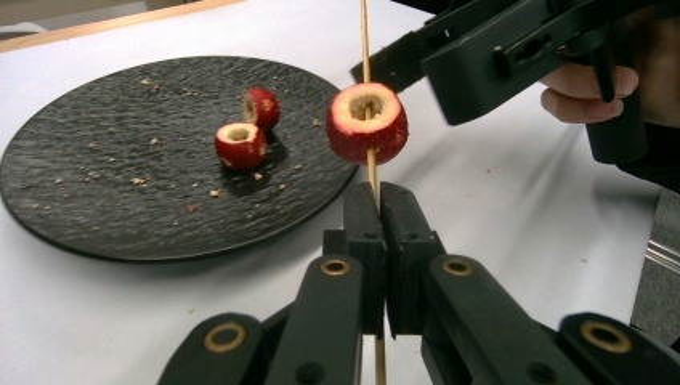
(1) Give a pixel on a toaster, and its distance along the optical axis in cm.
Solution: Not in this picture
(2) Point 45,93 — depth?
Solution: 28 cm
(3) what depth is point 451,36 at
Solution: 17 cm
